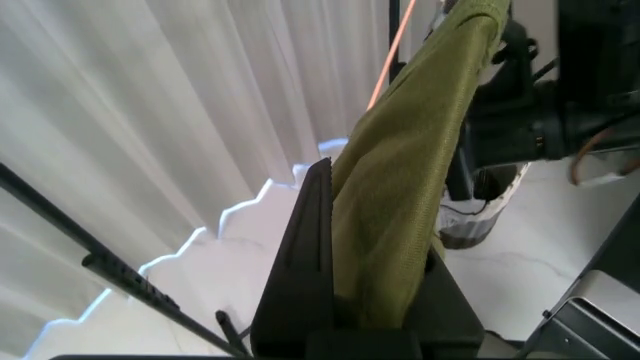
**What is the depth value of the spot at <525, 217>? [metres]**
approximately 1.2 metres

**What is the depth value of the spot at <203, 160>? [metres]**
approximately 1.3 metres

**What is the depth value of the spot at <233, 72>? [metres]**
approximately 1.1 metres

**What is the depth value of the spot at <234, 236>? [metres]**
approximately 1.4 metres

